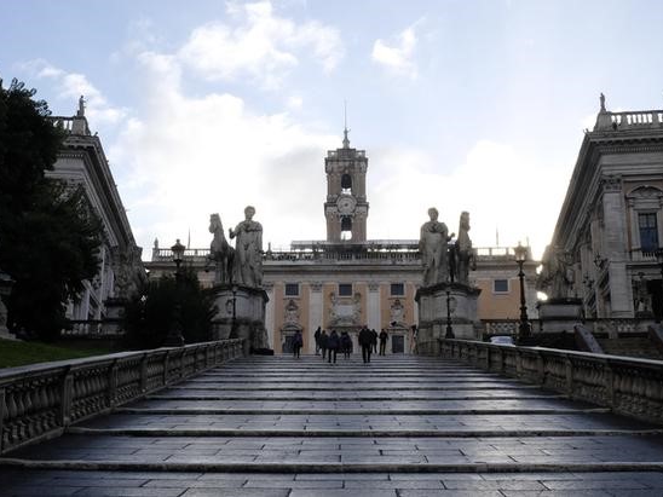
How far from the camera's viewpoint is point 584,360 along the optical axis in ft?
38.9

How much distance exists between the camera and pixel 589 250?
173ft

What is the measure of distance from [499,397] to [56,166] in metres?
36.1

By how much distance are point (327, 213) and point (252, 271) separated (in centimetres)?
5098

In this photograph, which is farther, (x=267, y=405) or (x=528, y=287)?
(x=528, y=287)

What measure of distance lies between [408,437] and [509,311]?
62.4 meters

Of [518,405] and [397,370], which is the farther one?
[397,370]

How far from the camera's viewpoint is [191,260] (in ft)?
224

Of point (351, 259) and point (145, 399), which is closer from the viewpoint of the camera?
point (145, 399)

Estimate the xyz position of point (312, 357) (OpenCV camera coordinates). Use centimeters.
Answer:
(-73, 425, 2885)

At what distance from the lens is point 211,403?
38.5 feet

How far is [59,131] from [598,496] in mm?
29824

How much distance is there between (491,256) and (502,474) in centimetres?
6523

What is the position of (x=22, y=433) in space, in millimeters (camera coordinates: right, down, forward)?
(-3155, 1890, 7568)

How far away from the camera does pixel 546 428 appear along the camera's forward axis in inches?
348

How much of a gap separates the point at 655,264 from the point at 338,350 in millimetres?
25165

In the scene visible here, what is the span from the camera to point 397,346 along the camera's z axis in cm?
6859

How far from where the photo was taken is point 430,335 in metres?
26.6

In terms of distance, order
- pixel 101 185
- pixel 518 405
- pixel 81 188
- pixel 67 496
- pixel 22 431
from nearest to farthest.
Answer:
pixel 67 496
pixel 22 431
pixel 518 405
pixel 81 188
pixel 101 185

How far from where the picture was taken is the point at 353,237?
77111 millimetres

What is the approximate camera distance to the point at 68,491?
18.7ft

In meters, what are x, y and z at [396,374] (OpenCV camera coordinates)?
(1.54, 3.00, 17.63)

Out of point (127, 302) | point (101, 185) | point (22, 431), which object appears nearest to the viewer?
point (22, 431)
